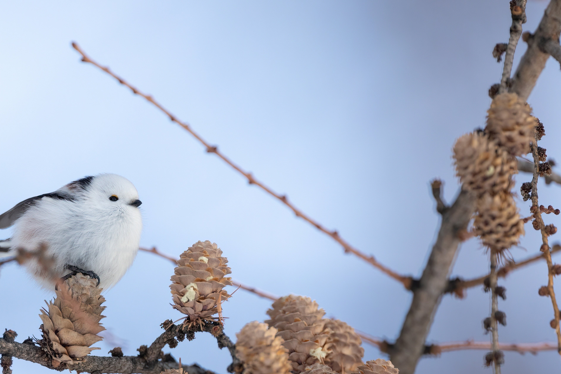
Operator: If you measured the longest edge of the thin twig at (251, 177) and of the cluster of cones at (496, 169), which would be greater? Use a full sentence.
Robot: When the thin twig at (251, 177) is compared to the cluster of cones at (496, 169), the one with the greater longest dimension is the thin twig.
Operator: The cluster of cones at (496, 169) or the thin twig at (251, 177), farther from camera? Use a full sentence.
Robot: Given the cluster of cones at (496, 169) and the thin twig at (251, 177), the farther one from the lens is the thin twig.
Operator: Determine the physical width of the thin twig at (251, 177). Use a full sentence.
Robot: The width of the thin twig at (251, 177) is 0.003 m.
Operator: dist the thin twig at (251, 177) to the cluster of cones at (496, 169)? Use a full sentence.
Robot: Measured point to point, the thin twig at (251, 177) and the cluster of cones at (496, 169) are 0.116 m apart.
